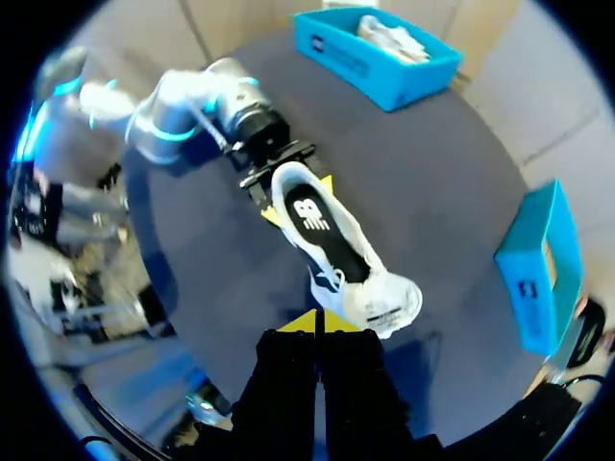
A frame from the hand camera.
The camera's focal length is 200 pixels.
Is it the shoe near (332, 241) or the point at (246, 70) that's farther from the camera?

The farther one is the point at (246, 70).

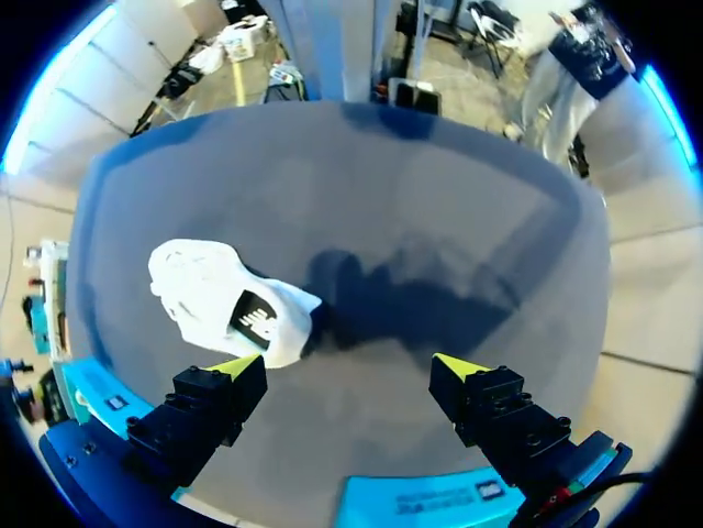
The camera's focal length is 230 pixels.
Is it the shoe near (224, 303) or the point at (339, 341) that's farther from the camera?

The farther one is the point at (339, 341).

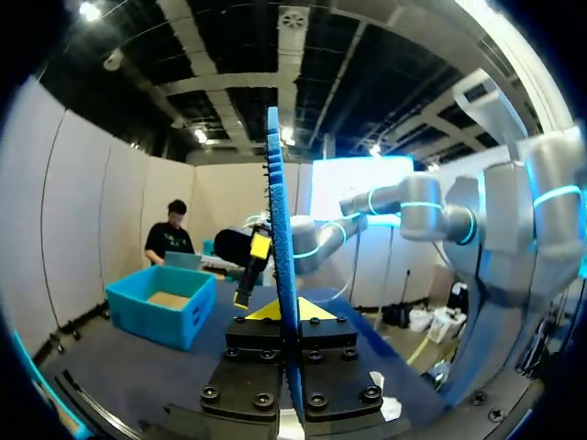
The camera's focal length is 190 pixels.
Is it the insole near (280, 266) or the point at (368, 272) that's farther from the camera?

The farther one is the point at (368, 272).

